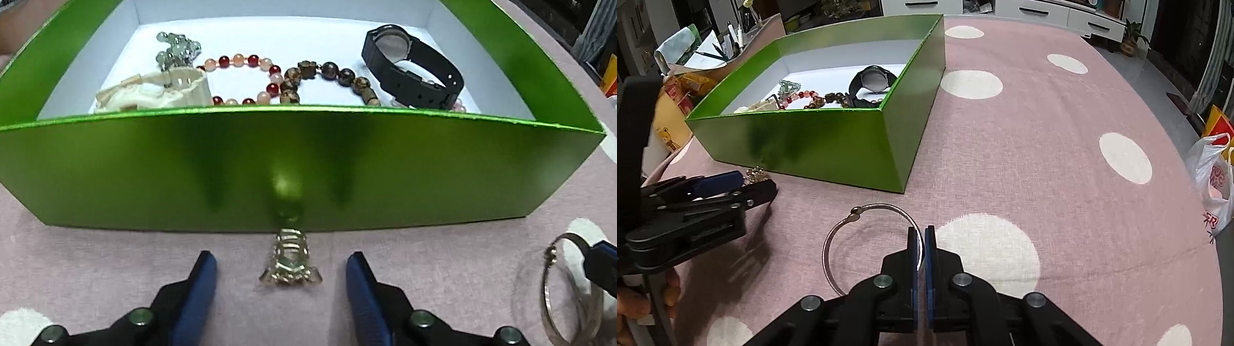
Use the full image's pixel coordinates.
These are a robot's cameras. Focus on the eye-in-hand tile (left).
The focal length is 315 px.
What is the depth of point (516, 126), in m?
0.079
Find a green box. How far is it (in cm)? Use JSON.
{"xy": [279, 166], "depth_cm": 9.5}
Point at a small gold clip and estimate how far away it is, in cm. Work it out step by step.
Position in the image: (290, 261)
Edge pixels: (290, 228), (290, 286)
Apparent size = 286 - 228 = 58 px
Physical size ≈ 2.3 cm
Distance from the camera = focal length · physical size / apparent size = 315 · 2.3 / 58 = 12.5 cm
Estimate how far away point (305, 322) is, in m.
0.115
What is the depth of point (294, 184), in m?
0.104
